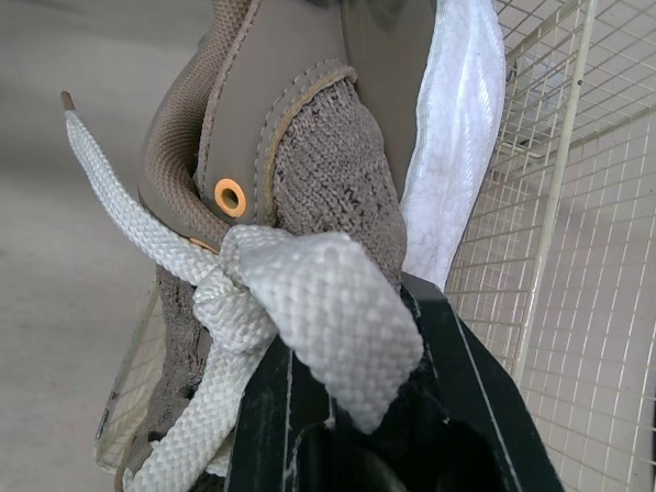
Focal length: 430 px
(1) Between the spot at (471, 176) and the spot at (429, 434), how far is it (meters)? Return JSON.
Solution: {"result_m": 0.06}
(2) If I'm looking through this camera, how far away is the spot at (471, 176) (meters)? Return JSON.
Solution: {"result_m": 0.10}
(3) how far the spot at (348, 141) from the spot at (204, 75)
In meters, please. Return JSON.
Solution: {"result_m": 0.03}
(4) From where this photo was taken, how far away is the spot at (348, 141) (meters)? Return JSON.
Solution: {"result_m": 0.08}
